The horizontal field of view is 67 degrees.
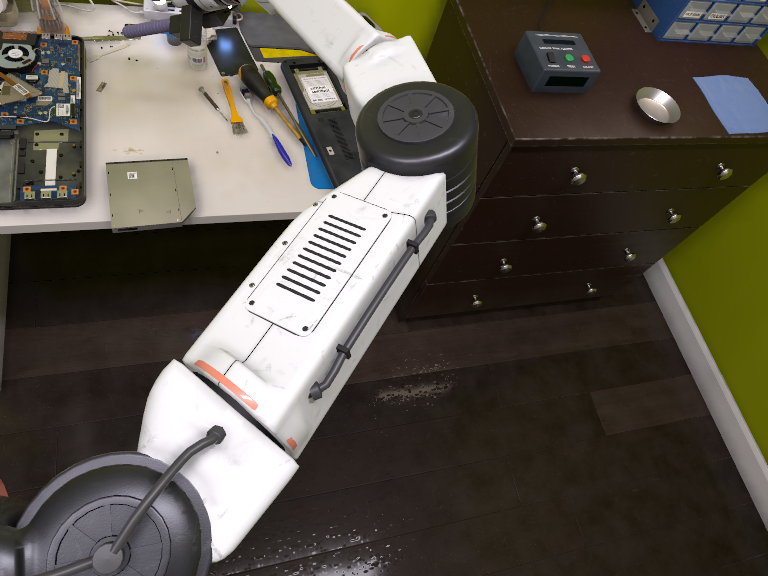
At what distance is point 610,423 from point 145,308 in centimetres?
144.5

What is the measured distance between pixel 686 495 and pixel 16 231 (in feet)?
6.104

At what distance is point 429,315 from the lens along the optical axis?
1754 millimetres

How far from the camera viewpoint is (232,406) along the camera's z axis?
0.365 meters

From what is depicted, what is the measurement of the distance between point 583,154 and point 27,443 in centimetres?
144.6

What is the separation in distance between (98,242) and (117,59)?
772 millimetres

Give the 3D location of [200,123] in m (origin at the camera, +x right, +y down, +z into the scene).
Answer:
(-0.332, -0.297, 1.041)

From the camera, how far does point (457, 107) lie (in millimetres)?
480

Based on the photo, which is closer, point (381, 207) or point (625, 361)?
point (381, 207)

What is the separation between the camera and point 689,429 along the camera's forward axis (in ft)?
6.123

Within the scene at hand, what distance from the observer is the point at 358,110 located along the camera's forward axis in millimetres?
537

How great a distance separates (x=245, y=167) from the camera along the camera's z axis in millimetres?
1018

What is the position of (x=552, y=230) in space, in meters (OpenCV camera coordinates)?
(0.421, -0.144, 1.439)

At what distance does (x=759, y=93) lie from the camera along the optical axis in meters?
1.323

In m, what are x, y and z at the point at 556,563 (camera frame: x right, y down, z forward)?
(0.467, 0.746, 1.560)

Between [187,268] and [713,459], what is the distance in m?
1.748

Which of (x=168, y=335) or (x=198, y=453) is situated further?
(x=168, y=335)

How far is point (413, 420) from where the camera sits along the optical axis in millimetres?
1659

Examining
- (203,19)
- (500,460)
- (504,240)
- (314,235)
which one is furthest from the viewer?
(500,460)

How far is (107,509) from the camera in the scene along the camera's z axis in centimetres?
31.6

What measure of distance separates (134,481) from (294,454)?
0.361 feet

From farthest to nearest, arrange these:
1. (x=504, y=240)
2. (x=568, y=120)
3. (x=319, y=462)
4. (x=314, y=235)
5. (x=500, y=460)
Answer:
(x=500, y=460) > (x=319, y=462) > (x=504, y=240) > (x=568, y=120) > (x=314, y=235)

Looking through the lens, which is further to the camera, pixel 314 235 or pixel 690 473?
pixel 690 473
